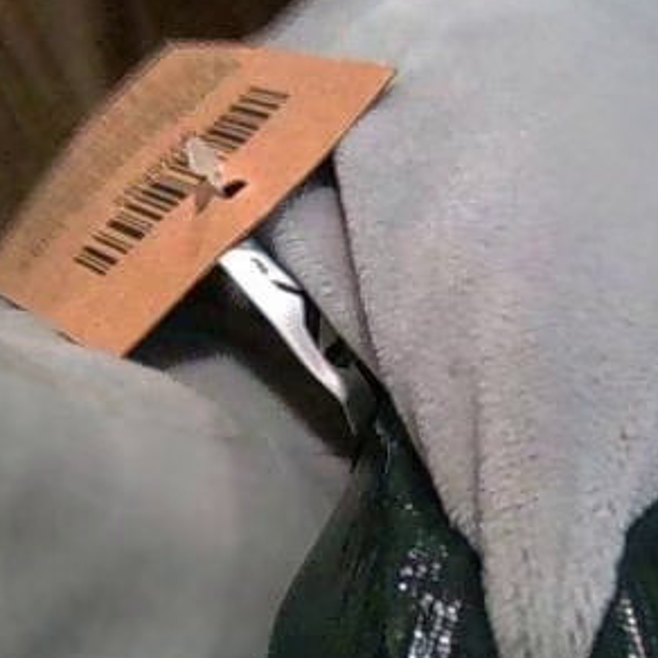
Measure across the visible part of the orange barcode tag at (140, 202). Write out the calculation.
True span ≈ 5.2 cm
Edges: (30, 312), (292, 54)
Span in the image = √((292 - 30)² + (312 - 54)²) = 368 px
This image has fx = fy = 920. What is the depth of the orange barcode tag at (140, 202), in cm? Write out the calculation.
Distance from the camera = focal length · true span / span in the image = 920 · 5.2 / 368 = 13.0 cm
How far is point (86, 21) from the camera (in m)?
0.732
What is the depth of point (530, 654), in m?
0.063
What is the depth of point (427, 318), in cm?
8.0
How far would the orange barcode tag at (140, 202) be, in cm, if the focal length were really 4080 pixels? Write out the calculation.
Distance from the camera = focal length · true span / span in the image = 4080 · 5.2 / 368 = 57.7 cm
